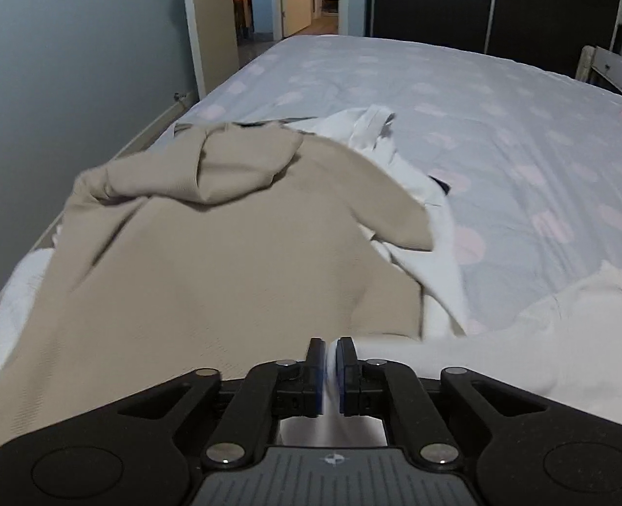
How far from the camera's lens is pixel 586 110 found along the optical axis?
82.0 cm

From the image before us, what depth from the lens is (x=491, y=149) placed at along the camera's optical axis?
1.966 ft

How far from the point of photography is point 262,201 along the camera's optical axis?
256 mm

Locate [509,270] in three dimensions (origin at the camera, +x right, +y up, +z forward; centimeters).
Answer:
(24.1, -2.1, 39.2)

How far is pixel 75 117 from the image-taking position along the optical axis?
112.5cm

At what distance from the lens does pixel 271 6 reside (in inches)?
120.12

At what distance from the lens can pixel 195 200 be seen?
24.2cm

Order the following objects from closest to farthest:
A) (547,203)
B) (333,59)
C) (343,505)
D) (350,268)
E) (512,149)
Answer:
(343,505)
(350,268)
(547,203)
(512,149)
(333,59)

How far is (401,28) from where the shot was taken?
204.1 centimetres

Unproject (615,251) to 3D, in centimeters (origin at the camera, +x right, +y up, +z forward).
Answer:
(46.6, 0.4, 40.9)

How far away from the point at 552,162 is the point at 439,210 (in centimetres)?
41.2

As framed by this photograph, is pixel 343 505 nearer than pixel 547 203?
Yes

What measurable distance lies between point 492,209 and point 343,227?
31.6 centimetres

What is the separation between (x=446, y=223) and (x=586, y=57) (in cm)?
236.6

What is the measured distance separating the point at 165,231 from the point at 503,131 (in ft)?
2.332

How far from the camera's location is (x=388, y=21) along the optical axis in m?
2.038

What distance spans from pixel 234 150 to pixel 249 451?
0.250 m

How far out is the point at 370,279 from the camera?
0.274m

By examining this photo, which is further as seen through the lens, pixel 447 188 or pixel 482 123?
pixel 482 123

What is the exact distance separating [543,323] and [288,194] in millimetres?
303

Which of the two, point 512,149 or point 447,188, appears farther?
point 512,149

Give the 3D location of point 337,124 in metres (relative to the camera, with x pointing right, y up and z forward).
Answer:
(0.033, 0.166, 0.445)

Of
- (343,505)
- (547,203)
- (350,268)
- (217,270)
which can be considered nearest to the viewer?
(343,505)
